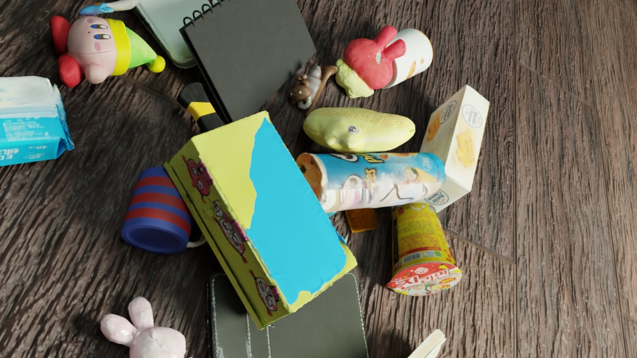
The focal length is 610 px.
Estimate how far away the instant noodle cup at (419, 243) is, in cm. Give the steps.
Edge pixels: (422, 202), (422, 295)
Real span ≈ 13.5 cm
Apparent span = 295 - 202 = 93 px
Distance from the camera = focal length · real span / apparent span = 610 · 13.5 / 93 = 88.5 cm
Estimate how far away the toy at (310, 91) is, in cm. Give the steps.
Edge pixels: (329, 65), (302, 110)
Real span ≈ 8.4 cm
Apparent span = √((329 - 302)² + (110 - 65)²) = 52 px
Distance from the camera = focal length · real span / apparent span = 610 · 8.4 / 52 = 98.5 cm
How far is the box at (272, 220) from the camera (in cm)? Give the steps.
Edge pixels: (205, 132), (307, 303)
Real span ≈ 23.0 cm
Apparent span = √((307 - 205)² + (303 - 132)²) = 199 px
Distance from the camera = focal length · real span / apparent span = 610 · 23.0 / 199 = 70.5 cm
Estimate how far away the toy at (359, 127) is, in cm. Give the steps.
Edge pixels: (303, 130), (415, 130)
Real span ≈ 16.5 cm
Apparent span = 415 - 303 = 112 px
Distance from the camera = focal length · real span / apparent span = 610 · 16.5 / 112 = 89.9 cm
